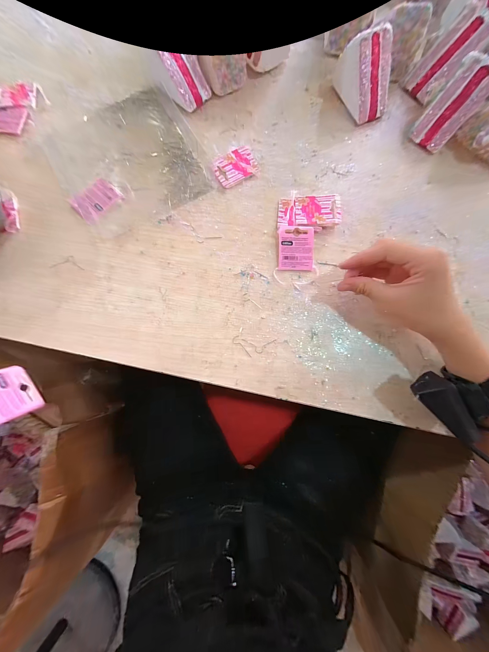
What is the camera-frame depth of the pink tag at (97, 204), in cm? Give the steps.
Edge pixels: (78, 215), (115, 186)
Actual span across the view ≈ 6.3 cm
Span in pixels = √((115 - 78)² + (215 - 186)²) = 47 px
Focal length ≈ 220 px
Distance from the camera = focal length × actual span / span in pixels = 220 × 6.3 / 47 = 29.5 cm
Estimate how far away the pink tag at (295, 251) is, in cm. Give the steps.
Edge pixels: (295, 227), (295, 271)
Actual span across the view ≈ 5.8 cm
Span in pixels = 271 - 227 = 44 px
Distance from the camera = focal length × actual span / span in pixels = 220 × 5.8 / 44 = 29.0 cm
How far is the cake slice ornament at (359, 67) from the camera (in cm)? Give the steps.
Edge pixels: (371, 26), (360, 125)
Actual span across the view ≈ 13.6 cm
Span in pixels = √((371 - 360)² + (125 - 26)²) = 100 px
Distance from the camera = focal length × actual span / span in pixels = 220 × 13.6 / 100 = 29.9 cm
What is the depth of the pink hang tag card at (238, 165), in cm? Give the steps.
Edge pixels: (215, 176), (253, 156)
Actual span across the view ≈ 6.1 cm
Span in pixels = √((253 - 215)² + (176 - 156)²) = 43 px
Distance from the camera = focal length × actual span / span in pixels = 220 × 6.1 / 43 = 31.2 cm
